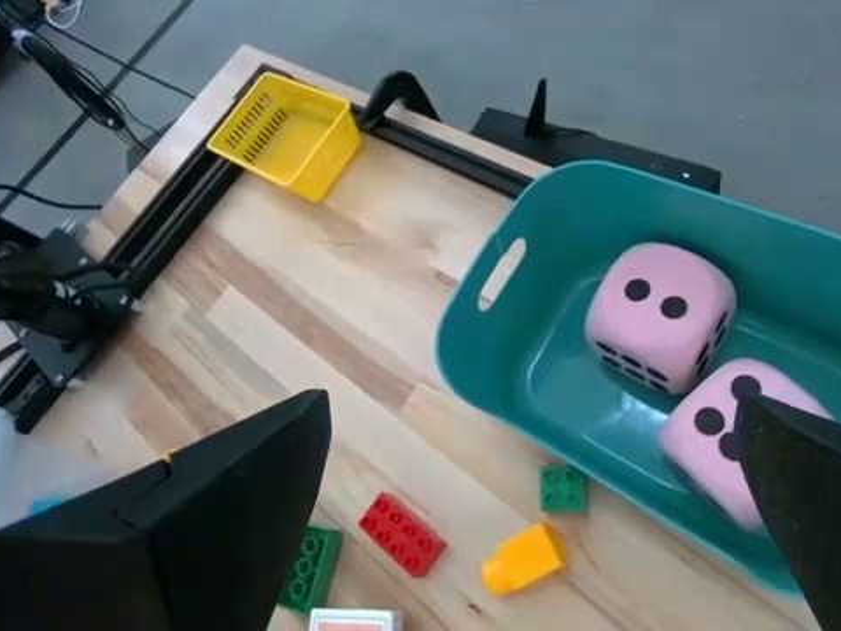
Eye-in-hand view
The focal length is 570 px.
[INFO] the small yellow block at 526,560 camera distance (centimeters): 39.0
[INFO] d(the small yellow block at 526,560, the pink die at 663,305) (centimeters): 19.6
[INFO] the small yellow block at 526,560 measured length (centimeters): 6.1
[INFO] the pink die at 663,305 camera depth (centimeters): 37.4
